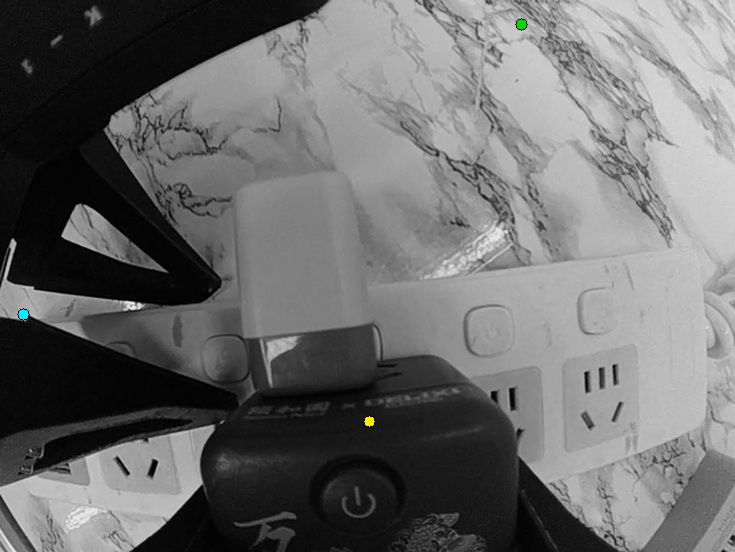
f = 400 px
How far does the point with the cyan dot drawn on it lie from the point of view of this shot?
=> ~14.9 cm
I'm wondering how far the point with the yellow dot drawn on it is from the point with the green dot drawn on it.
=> ~19.8 cm
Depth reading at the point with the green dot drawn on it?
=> ~16.2 cm
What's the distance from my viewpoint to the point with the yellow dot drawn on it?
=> ~6.1 cm
